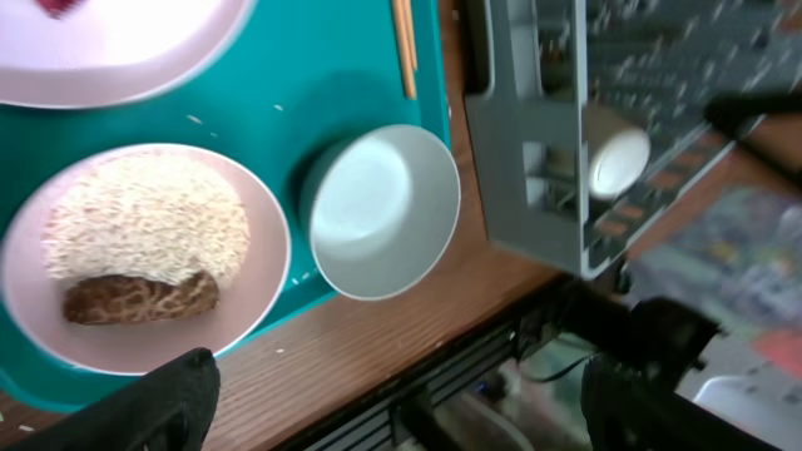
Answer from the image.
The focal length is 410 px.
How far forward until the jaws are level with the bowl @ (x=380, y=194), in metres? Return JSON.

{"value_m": 0.221}

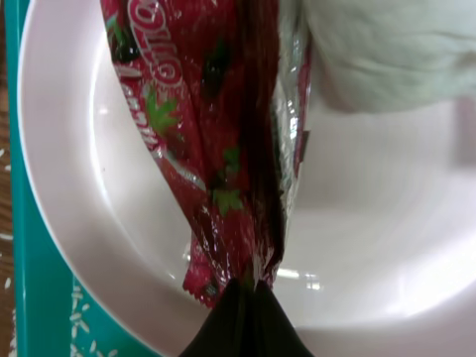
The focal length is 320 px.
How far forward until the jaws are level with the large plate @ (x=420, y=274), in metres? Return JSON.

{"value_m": 0.024}

